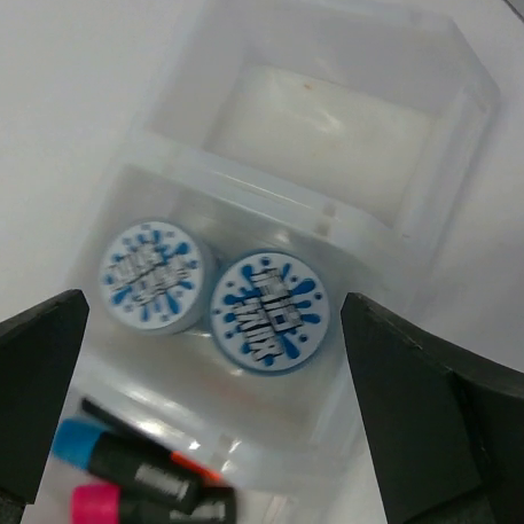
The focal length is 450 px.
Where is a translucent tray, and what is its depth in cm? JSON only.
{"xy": [312, 123], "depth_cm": 31.3}
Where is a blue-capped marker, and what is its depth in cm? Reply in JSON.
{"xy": [123, 461], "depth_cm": 27.3}
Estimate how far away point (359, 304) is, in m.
0.13
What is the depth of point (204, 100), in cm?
29.9
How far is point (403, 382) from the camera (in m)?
0.10
